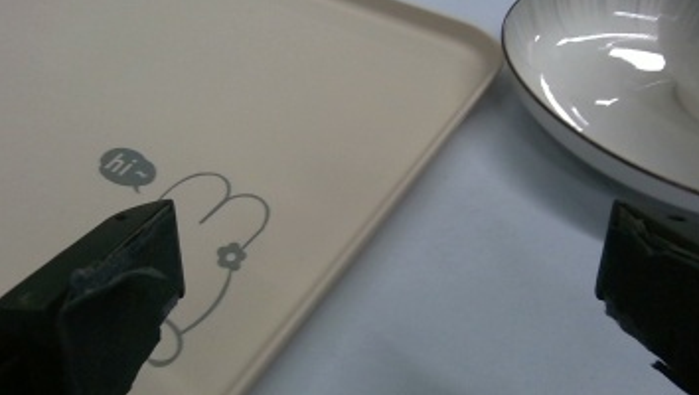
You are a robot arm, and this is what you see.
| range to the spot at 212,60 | 24.9 cm. |
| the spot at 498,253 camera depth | 17.1 cm. |
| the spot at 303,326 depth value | 15.4 cm. |
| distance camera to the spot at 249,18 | 27.6 cm. |
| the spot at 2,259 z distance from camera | 17.0 cm. |
